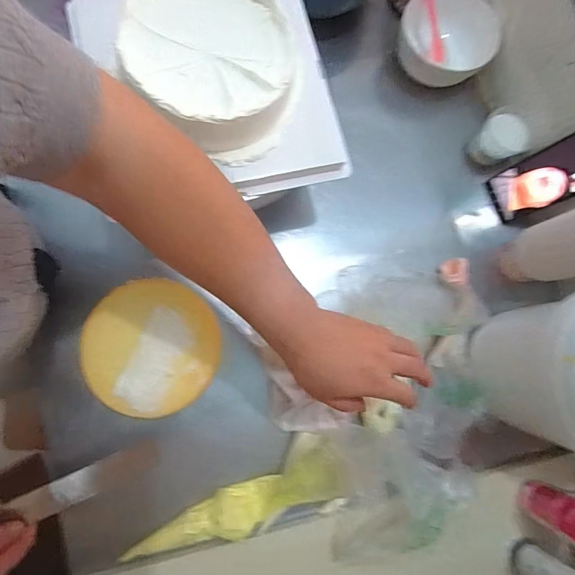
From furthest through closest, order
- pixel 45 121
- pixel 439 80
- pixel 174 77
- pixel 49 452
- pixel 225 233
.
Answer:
pixel 439 80, pixel 49 452, pixel 174 77, pixel 225 233, pixel 45 121

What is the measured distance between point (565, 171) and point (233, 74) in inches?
18.26

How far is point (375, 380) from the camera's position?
34.8 centimetres

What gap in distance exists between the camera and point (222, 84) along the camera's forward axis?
14.96 inches

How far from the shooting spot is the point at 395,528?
0.464m

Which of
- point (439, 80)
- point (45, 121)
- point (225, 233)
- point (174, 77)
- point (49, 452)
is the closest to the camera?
point (45, 121)

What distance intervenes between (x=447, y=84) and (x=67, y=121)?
625mm

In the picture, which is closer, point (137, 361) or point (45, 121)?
point (45, 121)

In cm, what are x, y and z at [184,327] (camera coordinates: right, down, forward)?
(-14.3, 5.5, 50.7)

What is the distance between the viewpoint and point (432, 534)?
1.479 ft

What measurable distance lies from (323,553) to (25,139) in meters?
0.557

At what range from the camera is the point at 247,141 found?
1.360ft

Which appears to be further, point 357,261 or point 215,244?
point 357,261

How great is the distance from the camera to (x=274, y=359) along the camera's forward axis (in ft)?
1.734

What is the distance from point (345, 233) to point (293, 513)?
41.2 centimetres

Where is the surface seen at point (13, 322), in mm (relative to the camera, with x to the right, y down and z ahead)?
(-245, 31, 317)

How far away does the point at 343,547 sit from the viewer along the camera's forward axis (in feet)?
1.632

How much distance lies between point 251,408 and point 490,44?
2.226 feet

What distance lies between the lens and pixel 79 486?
401 millimetres

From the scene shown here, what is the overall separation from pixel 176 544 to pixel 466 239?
62.5cm

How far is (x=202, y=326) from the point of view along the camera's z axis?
51.1 cm

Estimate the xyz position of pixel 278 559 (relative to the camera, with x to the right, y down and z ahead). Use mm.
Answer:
(-14, 353, 492)

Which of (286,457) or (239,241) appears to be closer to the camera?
(239,241)
